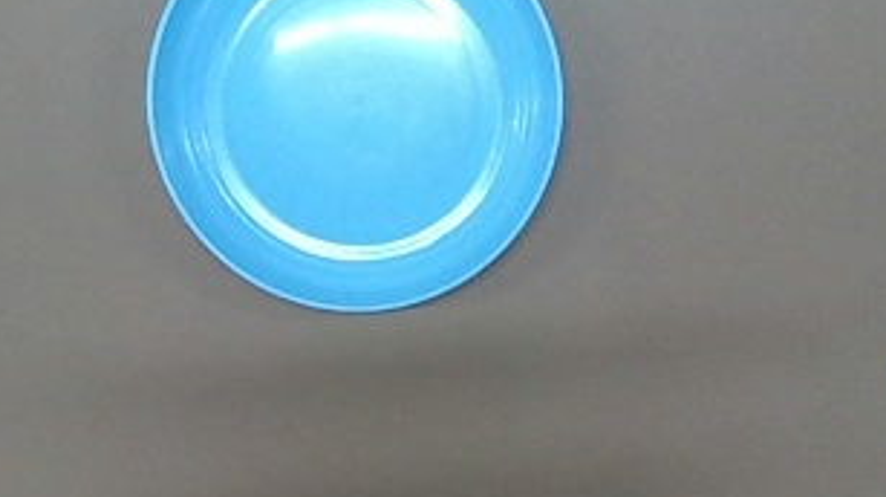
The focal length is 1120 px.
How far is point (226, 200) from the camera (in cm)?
55.2
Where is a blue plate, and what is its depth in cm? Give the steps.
Location: (353, 85)
Opposite edges: (148, 99), (561, 99)
Size in the image = 561 - 148 = 413 px
True size ≈ 19.6 cm
Distance = focal length × true size / size in the image = 1120 × 19.6 / 413 = 53.2 cm
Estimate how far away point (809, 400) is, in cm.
58.0
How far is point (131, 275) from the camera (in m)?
0.569
